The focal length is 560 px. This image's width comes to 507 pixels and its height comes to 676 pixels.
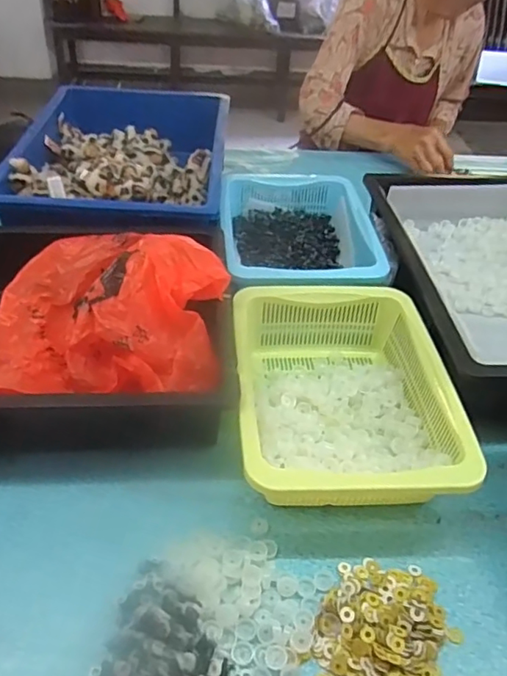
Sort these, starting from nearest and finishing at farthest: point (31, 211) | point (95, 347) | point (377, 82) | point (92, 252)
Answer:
point (95, 347) < point (92, 252) < point (31, 211) < point (377, 82)

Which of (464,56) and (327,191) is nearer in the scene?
(327,191)

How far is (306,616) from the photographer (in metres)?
0.431

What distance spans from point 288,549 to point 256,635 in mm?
80

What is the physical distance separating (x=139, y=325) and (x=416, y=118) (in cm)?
114.9

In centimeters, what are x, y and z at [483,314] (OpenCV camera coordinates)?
(30.7, -3.1, 75.5)

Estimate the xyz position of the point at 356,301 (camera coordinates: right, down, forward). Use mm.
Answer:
(121, -43, 663)

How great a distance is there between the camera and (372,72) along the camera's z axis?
4.343 ft

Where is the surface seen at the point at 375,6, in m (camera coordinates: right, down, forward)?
(0.262, -0.716, 1.250)

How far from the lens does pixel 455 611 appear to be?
453mm

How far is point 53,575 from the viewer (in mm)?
448

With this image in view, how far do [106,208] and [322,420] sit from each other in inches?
16.57

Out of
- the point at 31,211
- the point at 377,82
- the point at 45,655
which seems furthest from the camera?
the point at 377,82

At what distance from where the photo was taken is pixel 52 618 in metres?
0.420

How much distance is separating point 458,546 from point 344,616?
137 mm

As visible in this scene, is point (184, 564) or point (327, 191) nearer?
point (184, 564)

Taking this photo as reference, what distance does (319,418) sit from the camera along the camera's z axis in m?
0.578

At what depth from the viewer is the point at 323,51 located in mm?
1266

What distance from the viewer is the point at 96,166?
0.868 meters

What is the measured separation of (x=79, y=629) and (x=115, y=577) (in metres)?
0.047

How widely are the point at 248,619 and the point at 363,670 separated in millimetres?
92

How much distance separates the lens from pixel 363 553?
487mm

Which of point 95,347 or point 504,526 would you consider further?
point 95,347
